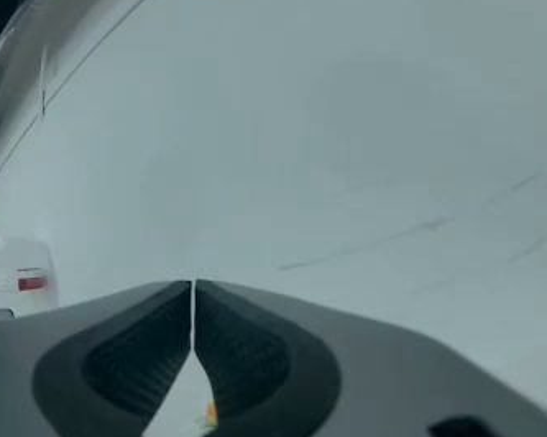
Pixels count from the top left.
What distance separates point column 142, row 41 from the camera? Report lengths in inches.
about 22.3 inches

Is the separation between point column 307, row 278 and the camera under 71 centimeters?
yes

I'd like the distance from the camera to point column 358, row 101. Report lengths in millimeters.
about 413 millimeters

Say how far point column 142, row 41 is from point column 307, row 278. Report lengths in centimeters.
about 79.9 centimeters

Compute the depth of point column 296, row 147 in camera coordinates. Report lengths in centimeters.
about 45.4 centimeters

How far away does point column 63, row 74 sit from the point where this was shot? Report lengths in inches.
about 29.2 inches

